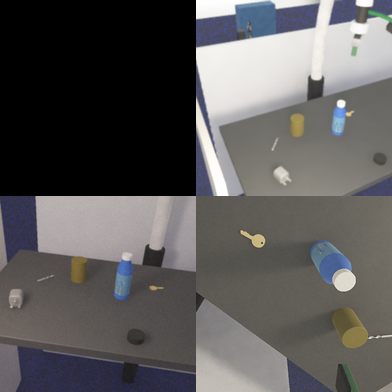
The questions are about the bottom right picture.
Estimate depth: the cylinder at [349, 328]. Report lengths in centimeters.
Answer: 43.1 cm.
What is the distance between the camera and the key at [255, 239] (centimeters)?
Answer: Its depth is about 40.5 cm.
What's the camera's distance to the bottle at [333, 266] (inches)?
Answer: Approximately 12.6 in.
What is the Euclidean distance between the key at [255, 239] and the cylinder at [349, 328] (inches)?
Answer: It's about 10.1 in.
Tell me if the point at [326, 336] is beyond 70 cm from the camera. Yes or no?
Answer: No.
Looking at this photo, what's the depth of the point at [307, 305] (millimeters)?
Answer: The depth is 487 mm.
